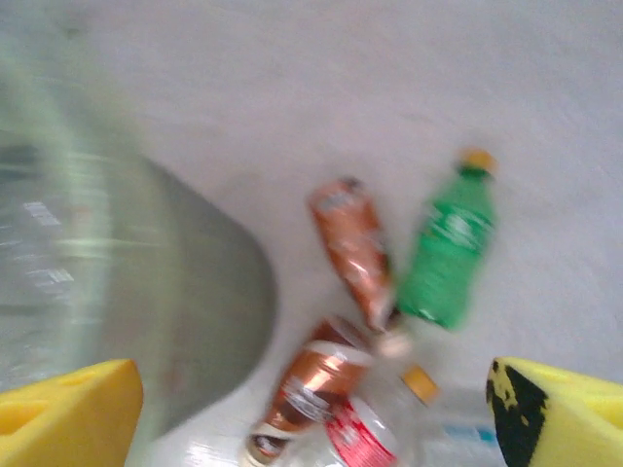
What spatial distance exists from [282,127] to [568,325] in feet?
1.138

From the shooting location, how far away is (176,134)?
47.6 cm

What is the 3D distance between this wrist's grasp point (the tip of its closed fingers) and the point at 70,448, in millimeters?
51

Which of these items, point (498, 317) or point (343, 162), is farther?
point (343, 162)

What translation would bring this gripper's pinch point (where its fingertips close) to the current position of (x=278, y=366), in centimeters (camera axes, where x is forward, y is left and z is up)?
(29.6, 3.0, -9.9)

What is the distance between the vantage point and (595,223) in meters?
0.347

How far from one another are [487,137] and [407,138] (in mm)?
79

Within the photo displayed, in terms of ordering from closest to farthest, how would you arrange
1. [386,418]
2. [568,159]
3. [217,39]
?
[386,418], [568,159], [217,39]

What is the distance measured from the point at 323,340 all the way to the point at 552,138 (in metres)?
0.294

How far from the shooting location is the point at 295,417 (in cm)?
32.5

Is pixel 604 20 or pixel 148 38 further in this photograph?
pixel 148 38

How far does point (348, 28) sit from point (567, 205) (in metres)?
0.306

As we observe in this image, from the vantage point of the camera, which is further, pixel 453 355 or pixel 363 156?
pixel 363 156

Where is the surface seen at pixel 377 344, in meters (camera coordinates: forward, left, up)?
(0.338, -0.062, -0.097)

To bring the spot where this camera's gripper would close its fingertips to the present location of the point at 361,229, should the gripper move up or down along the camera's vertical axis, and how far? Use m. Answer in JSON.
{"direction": "up", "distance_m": 0.040}

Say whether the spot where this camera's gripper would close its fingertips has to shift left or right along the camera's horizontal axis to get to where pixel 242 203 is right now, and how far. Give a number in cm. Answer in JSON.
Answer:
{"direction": "left", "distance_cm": 7.4}

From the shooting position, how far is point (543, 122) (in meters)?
0.375

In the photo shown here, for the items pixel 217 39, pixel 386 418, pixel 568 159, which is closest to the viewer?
pixel 386 418

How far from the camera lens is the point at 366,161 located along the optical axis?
0.410m

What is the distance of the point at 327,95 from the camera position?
437 mm

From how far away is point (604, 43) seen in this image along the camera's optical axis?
377 mm

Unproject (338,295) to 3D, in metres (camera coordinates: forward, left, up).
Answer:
(0.389, -0.032, -0.061)

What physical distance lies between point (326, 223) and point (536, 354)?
0.220 m

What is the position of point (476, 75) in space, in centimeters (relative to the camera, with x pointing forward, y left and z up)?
(40.0, -17.9, 16.8)

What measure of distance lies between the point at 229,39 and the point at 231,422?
0.453 m

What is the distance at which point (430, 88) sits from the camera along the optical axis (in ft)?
1.343

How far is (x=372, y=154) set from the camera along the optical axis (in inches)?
16.15
